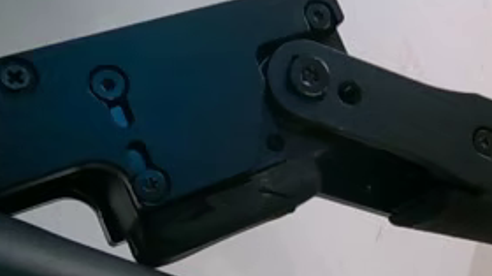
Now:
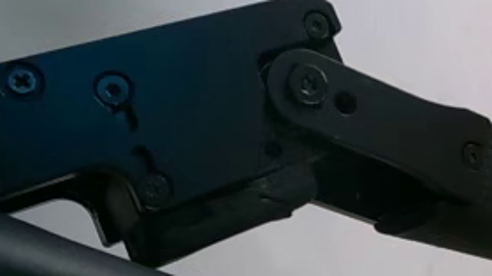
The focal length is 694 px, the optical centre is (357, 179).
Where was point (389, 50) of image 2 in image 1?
[353, 20]
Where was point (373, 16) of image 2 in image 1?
out of view
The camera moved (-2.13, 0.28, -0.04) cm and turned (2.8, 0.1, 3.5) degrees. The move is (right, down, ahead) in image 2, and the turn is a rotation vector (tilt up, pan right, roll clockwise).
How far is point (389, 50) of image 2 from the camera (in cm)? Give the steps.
Same point in image 1: (353, 20)
Lens distortion: small
With the camera's turn undone = (353, 20) rotated by (-2.8, -0.1, -3.5) degrees = (343, 56)
Shift in x = 343 - 389 = -46 px
Pixels from centre = 343 - 357 = -14 px
Depth = (focal length * move right - pixels from centre * move ahead) / shift = (694 * (-2.13) - (-14) * (-0.04)) / (-46) = (-1478.22 - 0.56) / (-46) = -1478.78 / (-46) = 32.1 cm
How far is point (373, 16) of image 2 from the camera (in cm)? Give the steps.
Same point in image 1: out of view, so can't triangulate
Estimated depth: about 31.3 cm
